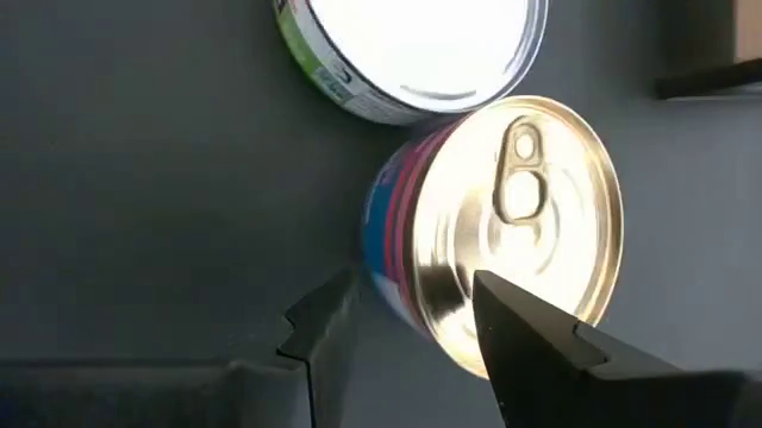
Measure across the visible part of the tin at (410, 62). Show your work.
Real size: about 7.5 cm
Edges: (298, 62), (531, 62)
Size in pixels = 531 - 298 = 233 px
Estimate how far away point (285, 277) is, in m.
0.130
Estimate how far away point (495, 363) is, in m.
0.088
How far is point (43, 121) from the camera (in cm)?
9.9
